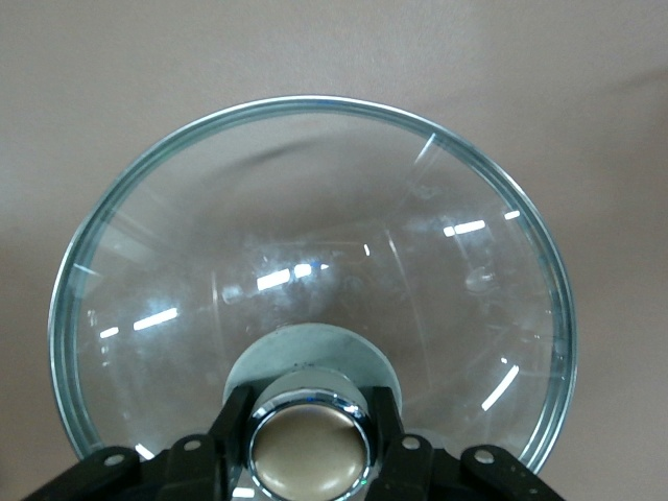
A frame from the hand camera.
Q: Between the surface at (72, 433) and the surface at (63, 229), how much farther out is the latter? Reply in plain English.
A: 3.1 in, approximately.
Q: Which is further off, the surface at (609, 181) or the surface at (286, 404)? Reply in plain English.
A: The surface at (609, 181) is farther.
Q: How far are the surface at (519, 384) and the surface at (286, 404) from each other? Reply in plain English.
A: ~6.4 in
Q: If I'm looking through this camera, how far away is the surface at (405, 402)? Reply in plain English.
A: 10.5 in or so.
Q: Say whether the surface at (519, 384) is located less than 5.2 in from the camera that shot this. (yes/no)
A: no
Q: Can you tell if the surface at (519, 279) is more than 5 in away from the camera? (yes/no)
A: yes
Q: how far away is the surface at (519, 279) from the surface at (72, 433)
Reply in plain English.
A: Approximately 9.8 in.
